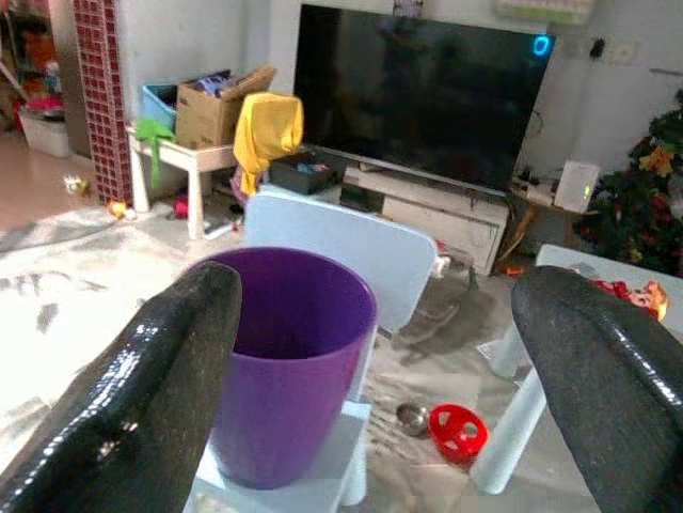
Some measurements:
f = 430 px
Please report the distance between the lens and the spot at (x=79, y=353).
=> It's about 126.4 centimeters away.
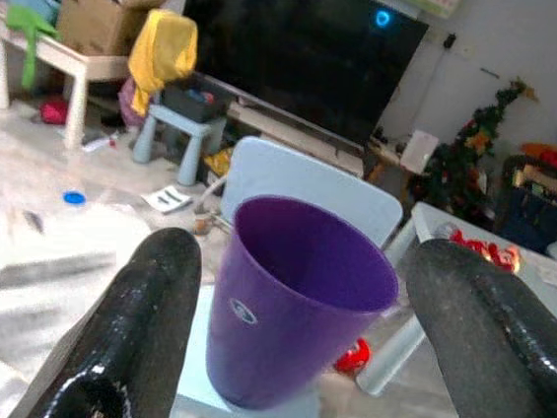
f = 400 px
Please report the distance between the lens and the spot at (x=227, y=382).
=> It's about 66.8 centimeters away.
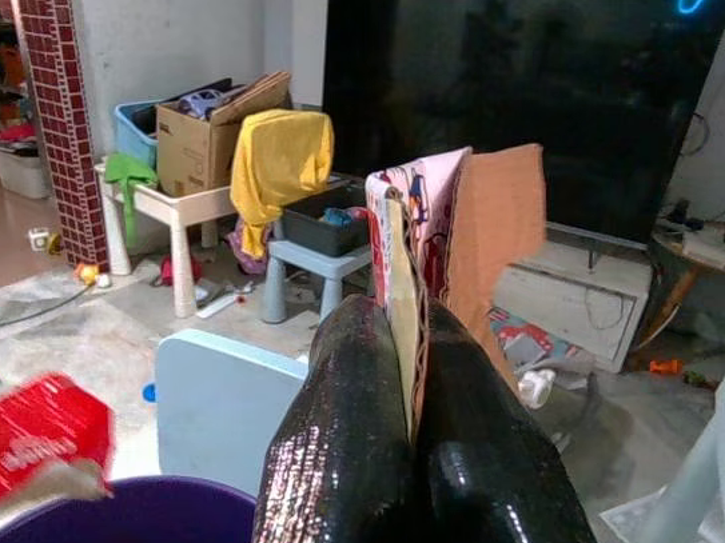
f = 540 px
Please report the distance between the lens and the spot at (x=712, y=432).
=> It's about 91.0 centimeters away.
